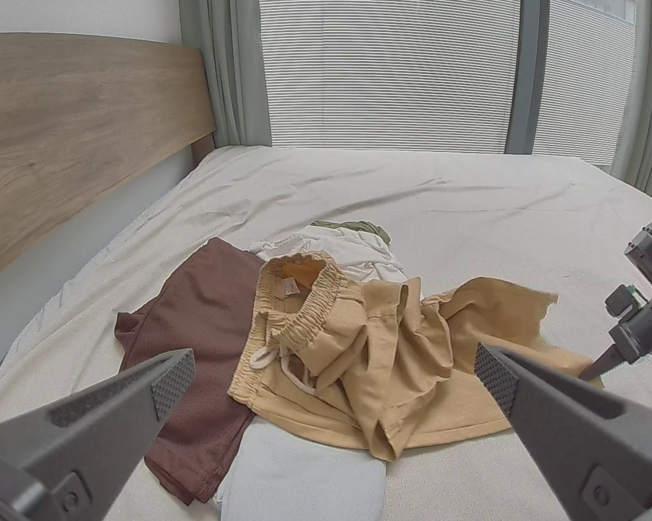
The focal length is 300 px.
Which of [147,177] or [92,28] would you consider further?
[147,177]

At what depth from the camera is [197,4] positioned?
3.065ft

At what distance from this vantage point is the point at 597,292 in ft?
1.576

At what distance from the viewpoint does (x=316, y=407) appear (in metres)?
0.320

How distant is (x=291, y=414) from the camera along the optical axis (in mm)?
317

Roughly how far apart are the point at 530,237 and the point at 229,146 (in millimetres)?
1256

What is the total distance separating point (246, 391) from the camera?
0.322 meters

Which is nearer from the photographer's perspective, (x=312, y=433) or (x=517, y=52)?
(x=312, y=433)

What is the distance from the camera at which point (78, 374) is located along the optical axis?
1.120 feet

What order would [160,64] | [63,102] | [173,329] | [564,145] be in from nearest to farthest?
[173,329] → [63,102] → [160,64] → [564,145]

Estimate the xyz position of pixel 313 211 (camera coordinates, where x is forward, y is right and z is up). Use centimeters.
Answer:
(77.0, -3.3, 12.5)

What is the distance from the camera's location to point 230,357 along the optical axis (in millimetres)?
356

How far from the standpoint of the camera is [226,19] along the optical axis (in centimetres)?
97.2

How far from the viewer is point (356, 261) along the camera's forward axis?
52.0 cm

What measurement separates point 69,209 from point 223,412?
542 millimetres

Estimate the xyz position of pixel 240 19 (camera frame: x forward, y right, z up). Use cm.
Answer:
(96.7, -36.3, 97.8)

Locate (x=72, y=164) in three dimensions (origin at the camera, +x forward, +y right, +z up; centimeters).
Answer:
(50.7, -54.9, 18.1)

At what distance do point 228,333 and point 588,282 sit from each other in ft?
2.224

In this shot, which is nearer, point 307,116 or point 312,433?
point 312,433

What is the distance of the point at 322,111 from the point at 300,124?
129 millimetres

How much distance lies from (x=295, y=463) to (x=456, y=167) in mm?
1158

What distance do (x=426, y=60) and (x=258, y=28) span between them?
81.4 cm

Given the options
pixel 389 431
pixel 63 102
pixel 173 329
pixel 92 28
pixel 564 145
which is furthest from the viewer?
pixel 564 145
